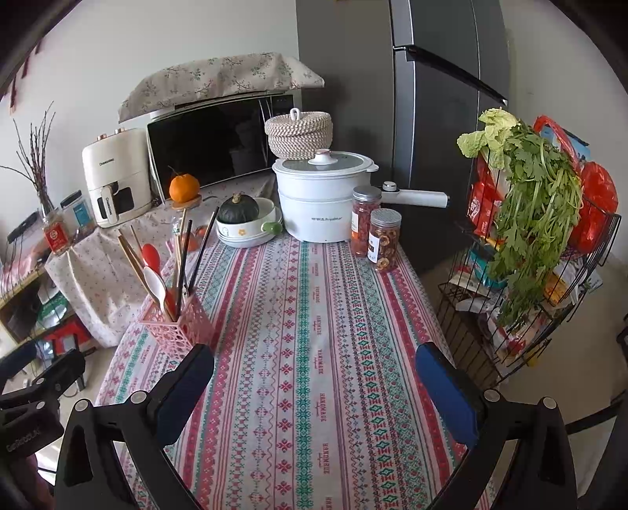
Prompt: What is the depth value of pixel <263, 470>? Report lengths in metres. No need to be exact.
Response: Roughly 0.21 metres.

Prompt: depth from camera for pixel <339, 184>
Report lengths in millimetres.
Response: Roughly 449 millimetres.

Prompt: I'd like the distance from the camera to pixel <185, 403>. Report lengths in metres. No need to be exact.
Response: Roughly 0.08 metres.

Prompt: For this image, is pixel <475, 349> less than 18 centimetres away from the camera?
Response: Nope.

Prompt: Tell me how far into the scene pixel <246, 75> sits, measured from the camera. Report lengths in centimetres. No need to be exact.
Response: Roughly 47 centimetres.

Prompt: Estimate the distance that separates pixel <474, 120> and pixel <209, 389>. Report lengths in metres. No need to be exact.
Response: Roughly 1.07 metres.

